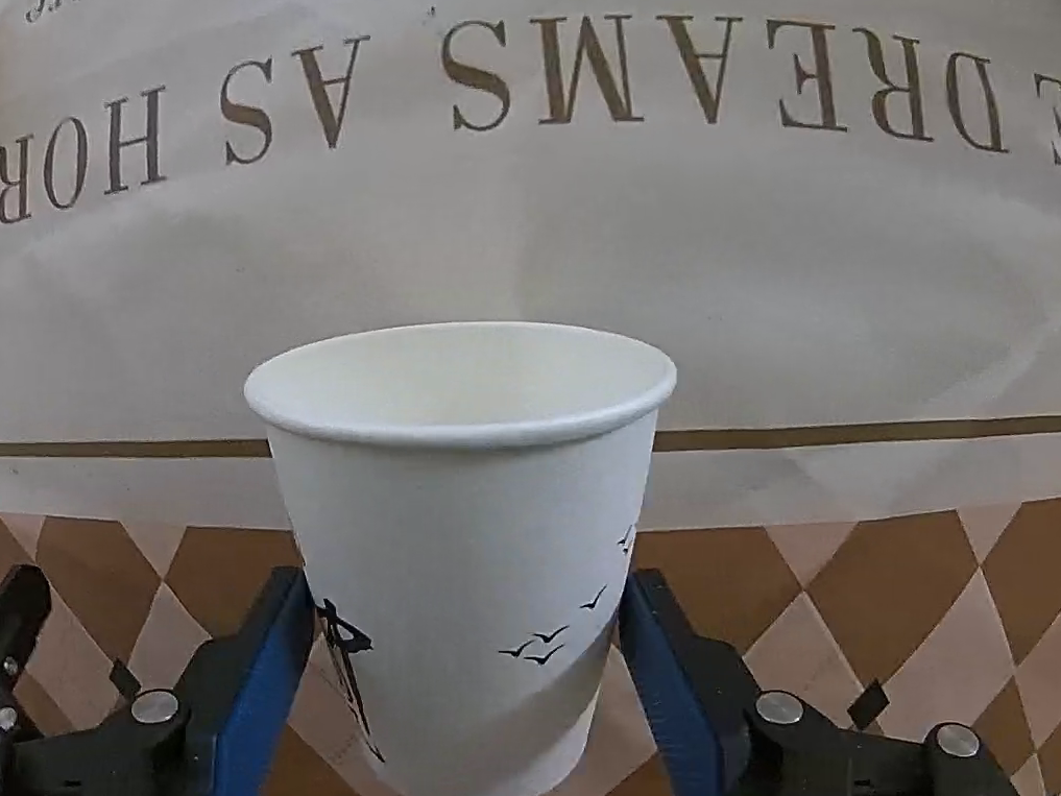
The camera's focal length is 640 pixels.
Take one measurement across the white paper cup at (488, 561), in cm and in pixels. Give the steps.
Real span: about 5.3 cm
Endpoints: (288, 513), (620, 594)
Span in pixels = sqrt((620 - 288)^2 + (594 - 513)^2) = 342 px
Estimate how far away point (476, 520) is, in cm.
8.1
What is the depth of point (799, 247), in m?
0.13
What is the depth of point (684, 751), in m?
0.07
